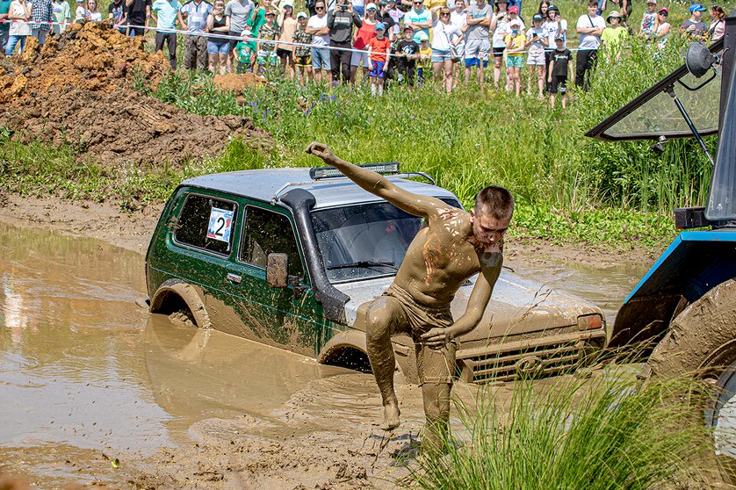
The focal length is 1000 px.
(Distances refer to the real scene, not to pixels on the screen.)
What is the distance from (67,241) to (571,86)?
343 inches

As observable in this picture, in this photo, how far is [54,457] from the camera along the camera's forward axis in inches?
235

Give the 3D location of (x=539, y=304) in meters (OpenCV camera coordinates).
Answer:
(1.26, 0.43, 7.38)

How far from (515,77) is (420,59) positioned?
6.48 ft

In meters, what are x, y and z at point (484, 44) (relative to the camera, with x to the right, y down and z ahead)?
(2.34, -4.03, 20.26)

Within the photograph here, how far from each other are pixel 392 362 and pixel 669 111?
2456 millimetres

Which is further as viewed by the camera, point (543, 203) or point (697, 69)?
point (543, 203)

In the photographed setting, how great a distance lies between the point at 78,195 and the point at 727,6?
107ft

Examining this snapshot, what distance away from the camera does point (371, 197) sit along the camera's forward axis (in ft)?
26.8

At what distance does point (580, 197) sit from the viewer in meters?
13.9

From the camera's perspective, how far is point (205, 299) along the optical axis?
28.7 feet

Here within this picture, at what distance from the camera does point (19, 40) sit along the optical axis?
70.7 ft

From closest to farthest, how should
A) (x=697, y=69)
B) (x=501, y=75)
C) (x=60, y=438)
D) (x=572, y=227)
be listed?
(x=697, y=69)
(x=60, y=438)
(x=572, y=227)
(x=501, y=75)

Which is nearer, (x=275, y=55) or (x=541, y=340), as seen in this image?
(x=541, y=340)

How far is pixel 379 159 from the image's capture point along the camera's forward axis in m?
14.5

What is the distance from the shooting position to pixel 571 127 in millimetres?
14841

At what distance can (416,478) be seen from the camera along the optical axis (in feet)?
13.6

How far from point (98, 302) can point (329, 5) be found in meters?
12.1

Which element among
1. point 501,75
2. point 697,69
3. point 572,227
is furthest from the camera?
point 501,75

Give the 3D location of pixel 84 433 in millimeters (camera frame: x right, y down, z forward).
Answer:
(-1848, 1229, 6520)

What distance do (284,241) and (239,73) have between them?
43.1 ft

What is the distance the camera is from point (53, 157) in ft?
53.8
